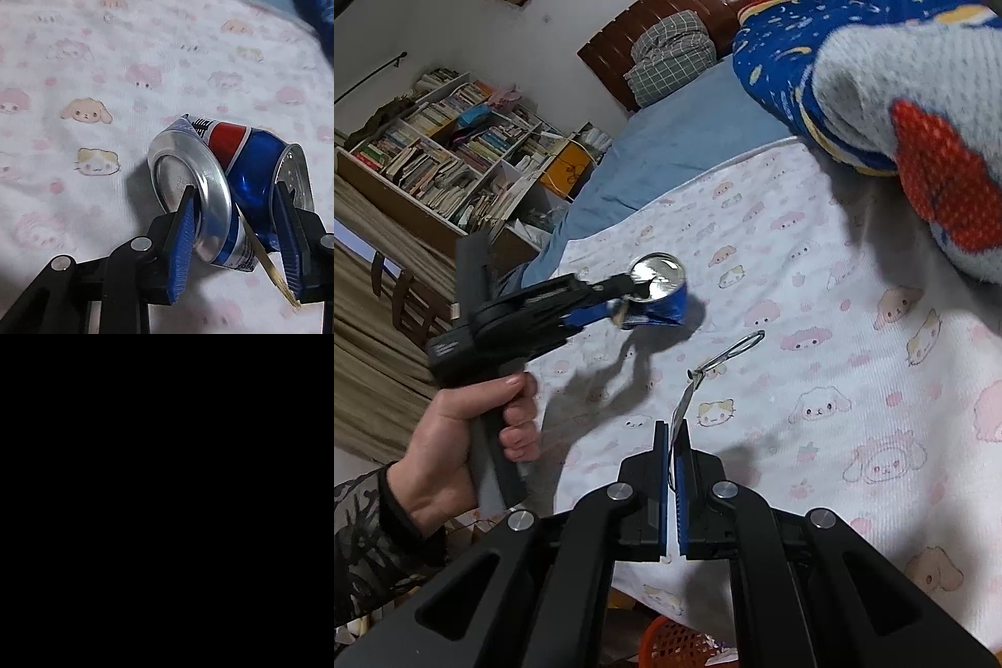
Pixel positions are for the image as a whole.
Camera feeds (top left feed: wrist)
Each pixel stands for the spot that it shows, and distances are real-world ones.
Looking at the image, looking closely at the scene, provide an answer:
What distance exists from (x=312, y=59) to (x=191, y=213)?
294 millimetres

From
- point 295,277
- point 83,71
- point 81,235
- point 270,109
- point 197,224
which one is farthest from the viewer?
point 270,109

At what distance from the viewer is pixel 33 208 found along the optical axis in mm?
162

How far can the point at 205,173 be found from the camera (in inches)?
4.53

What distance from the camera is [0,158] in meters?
0.167

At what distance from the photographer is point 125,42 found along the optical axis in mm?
228

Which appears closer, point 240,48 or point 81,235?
point 81,235

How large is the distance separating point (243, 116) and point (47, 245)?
0.189 meters

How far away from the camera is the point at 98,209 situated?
0.172m

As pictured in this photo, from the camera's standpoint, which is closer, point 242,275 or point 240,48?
point 242,275

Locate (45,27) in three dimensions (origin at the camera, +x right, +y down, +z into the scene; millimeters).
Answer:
(-120, -119, 210)

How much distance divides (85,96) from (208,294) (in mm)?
165

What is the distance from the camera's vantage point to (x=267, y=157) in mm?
128

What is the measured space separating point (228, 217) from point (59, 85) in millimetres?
163

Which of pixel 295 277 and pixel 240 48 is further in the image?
pixel 240 48

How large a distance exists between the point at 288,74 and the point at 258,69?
3.9 centimetres

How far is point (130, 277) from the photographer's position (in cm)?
7.3

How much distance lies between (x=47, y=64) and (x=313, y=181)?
25.4 centimetres

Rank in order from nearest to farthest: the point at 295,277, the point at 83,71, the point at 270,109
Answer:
1. the point at 295,277
2. the point at 83,71
3. the point at 270,109

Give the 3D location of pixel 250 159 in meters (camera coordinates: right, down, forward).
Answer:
(0.040, -0.003, 0.128)

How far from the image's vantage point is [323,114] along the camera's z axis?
255 millimetres

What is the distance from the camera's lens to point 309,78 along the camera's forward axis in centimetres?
27.3

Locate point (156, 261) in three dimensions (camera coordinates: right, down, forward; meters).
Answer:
(-0.004, 0.029, 0.081)
